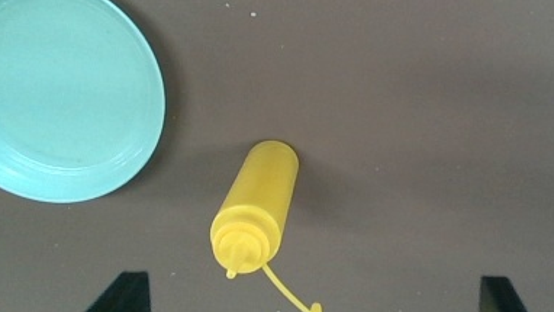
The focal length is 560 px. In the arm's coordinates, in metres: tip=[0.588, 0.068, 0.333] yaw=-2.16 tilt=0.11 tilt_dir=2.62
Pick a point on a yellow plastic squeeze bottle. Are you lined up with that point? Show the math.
Yellow plastic squeeze bottle: pixel (245, 232)
Where the gripper would land: (338, 66)
Error right in the image ≈ -0.060 m
Error up in the image ≈ -0.080 m
Image right, in the arm's axes = (cos(yaw), sin(yaw)) = (cos(-2.16), sin(-2.16)) = (-0.556, -0.831)
Image up, in the arm's axes = (-sin(yaw), cos(yaw)) = (0.831, -0.556)
Move = error right × image right + error up × image up = -0.060 × (-0.556, -0.831) + (-0.080) × (0.831, -0.556) = (-0.033, 0.094) m
Target = tip + move = (0.588, 0.068) + (-0.033, 0.094) = (0.555, 0.162) m
Distance to move = √((-0.033)² + 0.094²) = 0.100 m
Lined up (within 0.02 m)? 0.100 ≥ 0.02, so no
